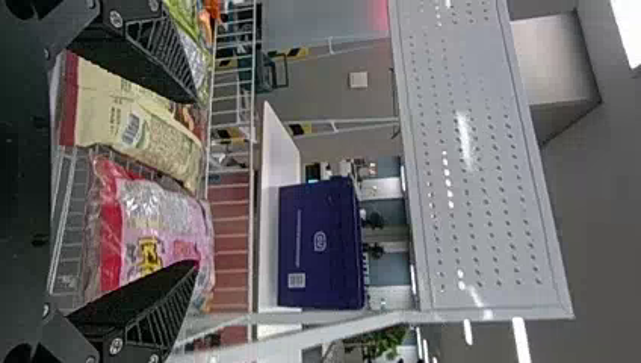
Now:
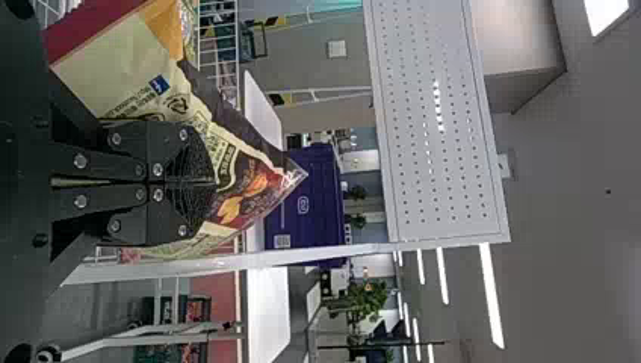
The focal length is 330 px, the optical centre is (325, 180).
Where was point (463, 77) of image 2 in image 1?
[506, 116]
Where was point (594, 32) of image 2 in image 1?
[633, 64]
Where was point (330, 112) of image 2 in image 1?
[350, 142]
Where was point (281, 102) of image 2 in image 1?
[301, 131]
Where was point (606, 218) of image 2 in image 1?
out of view
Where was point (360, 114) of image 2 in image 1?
[382, 144]
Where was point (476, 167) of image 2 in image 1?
[526, 222]
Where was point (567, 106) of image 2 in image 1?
[604, 140]
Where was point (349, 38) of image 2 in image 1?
[372, 69]
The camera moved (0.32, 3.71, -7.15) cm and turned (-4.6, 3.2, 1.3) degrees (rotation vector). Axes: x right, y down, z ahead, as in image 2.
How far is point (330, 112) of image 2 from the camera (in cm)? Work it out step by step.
Same point in image 1: (350, 142)
Lens distortion: small
With the camera's turn undone = (350, 142) rotated by (4.6, -3.2, -1.3) degrees = (331, 115)
Disparity in y = 115 - 112 = 3 px, too small to triangulate
Depth by eye: about 277.6 cm
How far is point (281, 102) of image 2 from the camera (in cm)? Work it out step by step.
Same point in image 1: (301, 131)
Lens distortion: small
With the camera's turn undone = (301, 131) rotated by (4.6, -3.2, -1.3) degrees = (280, 104)
Disparity in y = 104 - 102 = 2 px, too small to triangulate
Depth by eye: about 234.5 cm
